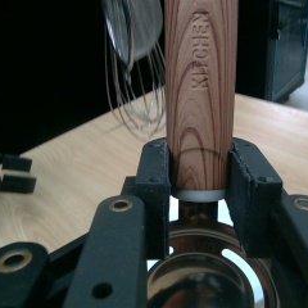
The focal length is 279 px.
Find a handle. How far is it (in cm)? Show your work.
Position in the image: (199, 97)
Edge pixels: (166, 101), (234, 101)
Apparent span = 234 - 166 = 68 px
Physical span ~ 2.4 cm
Distance from the camera = focal length * physical span / apparent span = 279 * 2.4 / 68 = 9.8 cm
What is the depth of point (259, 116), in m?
0.521
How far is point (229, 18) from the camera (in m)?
0.094
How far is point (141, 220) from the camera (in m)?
0.069
